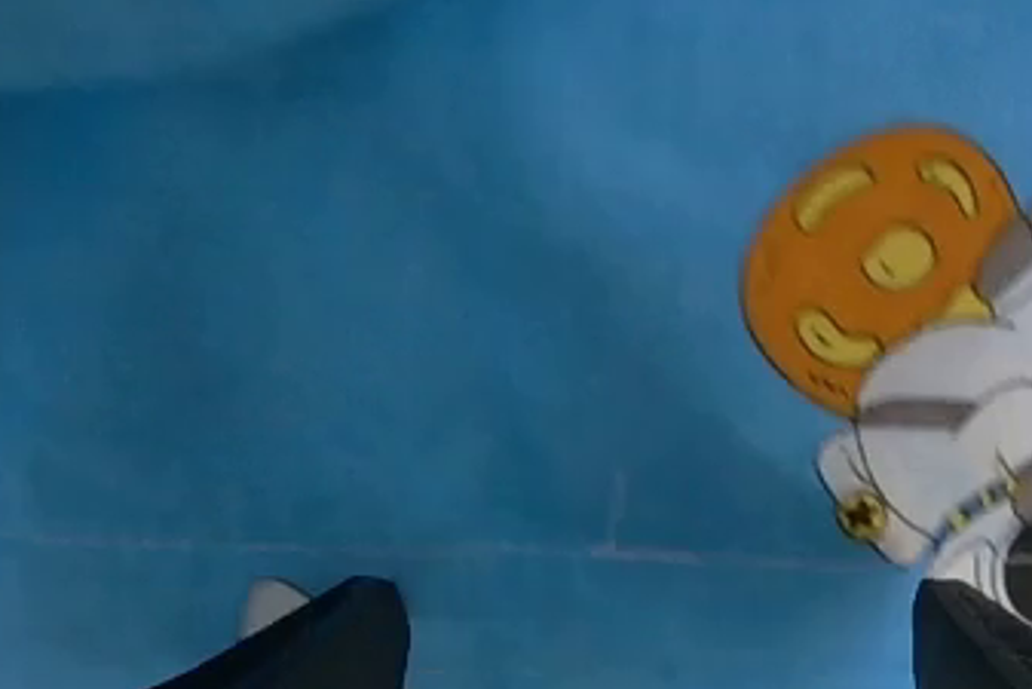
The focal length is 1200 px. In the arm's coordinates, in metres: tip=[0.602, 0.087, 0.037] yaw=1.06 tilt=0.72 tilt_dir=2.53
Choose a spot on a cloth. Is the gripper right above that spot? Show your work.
Cloth: pixel (283, 154)
Going straight down, the gripper lands at: (647, 578)
Offset right in the picture ≈ -0.044 m
Offset up in the picture ≈ 0.056 m
Picture right, in the arm's axes = (cos(yaw), sin(yaw)) = (cos(1.06), sin(1.06)) = (0.489, 0.872)
Picture up, in the arm's axes = (-sin(yaw), cos(yaw)) = (-0.872, 0.489)
Move = offset right × picture right + offset up × picture up = -0.044 × (0.489, 0.872) + 0.056 × (-0.872, 0.489) = (-0.070, -0.011) m
Target = tip + move = (0.602, 0.087) + (-0.070, -0.011) = (0.532, 0.076) m
Distance to move = √((-0.070)² + (-0.011)²) = 0.071 m
Lined up (within 0.02 m)? 0.071 ≥ 0.02, so no
